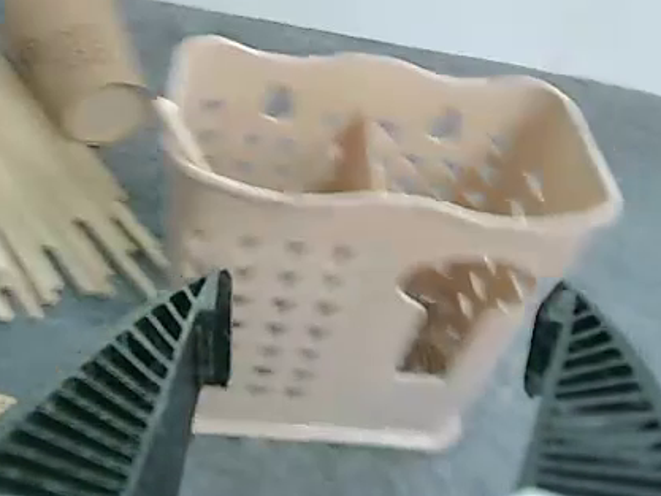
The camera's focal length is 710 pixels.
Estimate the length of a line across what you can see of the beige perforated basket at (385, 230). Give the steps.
Physical size ≈ 17.2 cm
Edges: (364, 444), (396, 60)
Size in pixels = √((396 - 364)² + (444 - 60)²) = 385 px
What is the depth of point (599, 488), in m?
0.079
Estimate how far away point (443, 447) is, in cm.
32.5
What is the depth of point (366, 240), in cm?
23.2
